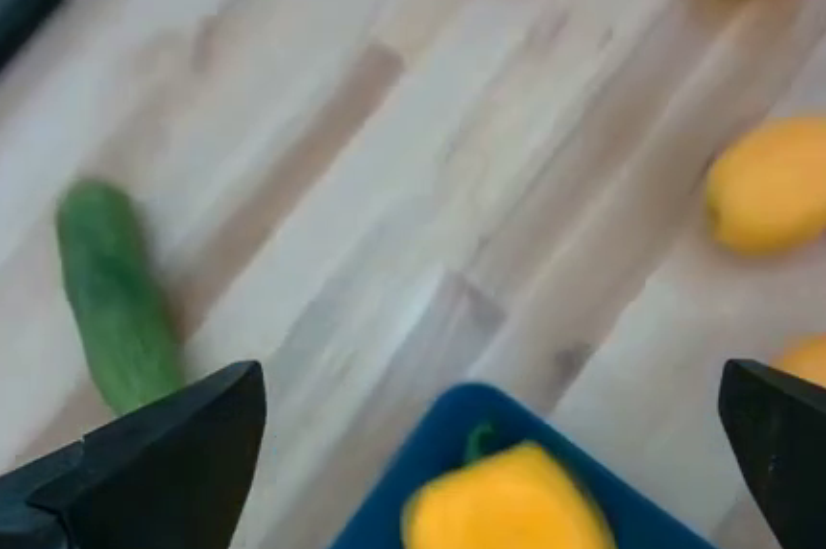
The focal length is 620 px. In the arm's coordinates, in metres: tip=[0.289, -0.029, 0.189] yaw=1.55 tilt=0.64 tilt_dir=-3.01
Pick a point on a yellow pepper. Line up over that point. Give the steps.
Yellow pepper: at (510, 538)
Where the gripper would land: (504, 434)
Gap right in the picture ≈ 0.001 m
Gap up in the picture ≈ -0.037 m
Picture right, in the arm's axes = (cos(yaw), sin(yaw)) = (cos(1.55), sin(1.55)) = (0.021, 1.000)
Picture up, in the arm's axes = (-sin(yaw), cos(yaw)) = (-1.000, 0.021)
Move = gap right · picture right + gap up · picture up = 0.001 · (0.021, 1.000) + (-0.037) · (-1.000, 0.021) = (0.037, 0.000) m
Goal = tip + move = (0.289, -0.029) + (0.037, 0.000) = (0.326, -0.029) m
Distance to move = √(0.037² + 0.000²) = 0.037 m
Lined up already (within 0.02 m)? 0.037 ≥ 0.02, so no
